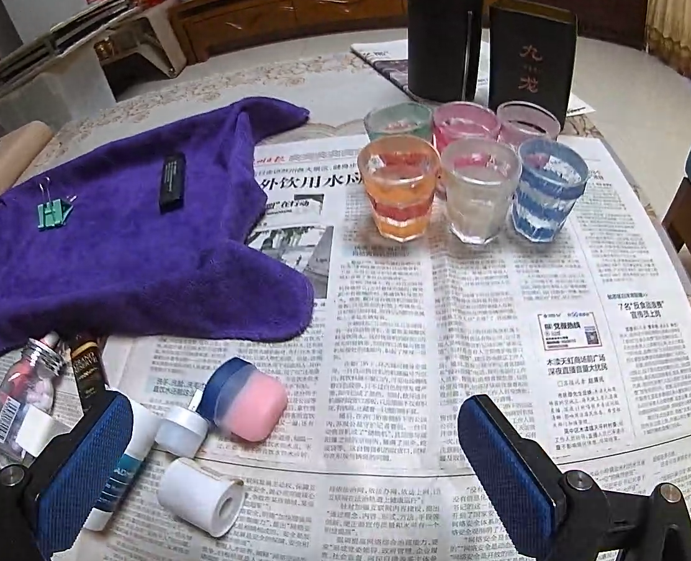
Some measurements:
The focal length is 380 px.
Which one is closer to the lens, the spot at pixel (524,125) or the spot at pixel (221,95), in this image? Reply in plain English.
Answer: It looks like the spot at pixel (524,125) is nearer.
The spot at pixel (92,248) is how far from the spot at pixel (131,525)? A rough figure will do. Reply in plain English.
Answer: approx 23 cm
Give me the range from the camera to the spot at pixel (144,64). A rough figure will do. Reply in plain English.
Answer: About 178 cm from the camera.
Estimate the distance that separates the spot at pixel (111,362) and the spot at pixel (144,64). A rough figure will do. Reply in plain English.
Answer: ~230 cm
